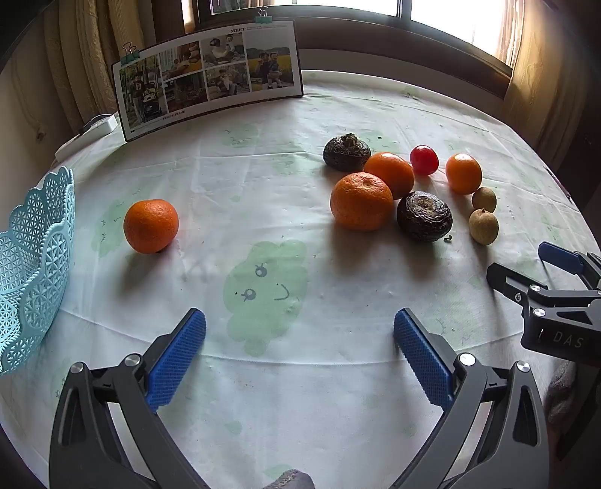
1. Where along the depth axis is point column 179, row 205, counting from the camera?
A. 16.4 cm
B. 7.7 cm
A
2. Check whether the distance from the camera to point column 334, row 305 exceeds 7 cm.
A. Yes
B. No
A
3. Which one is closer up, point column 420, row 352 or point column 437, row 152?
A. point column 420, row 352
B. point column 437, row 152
A
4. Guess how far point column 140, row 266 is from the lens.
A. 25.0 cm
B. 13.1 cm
B
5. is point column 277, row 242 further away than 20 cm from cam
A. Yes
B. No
B
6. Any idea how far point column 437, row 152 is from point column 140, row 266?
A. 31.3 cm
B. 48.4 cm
A
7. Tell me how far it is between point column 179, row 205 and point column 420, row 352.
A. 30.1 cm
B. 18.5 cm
B
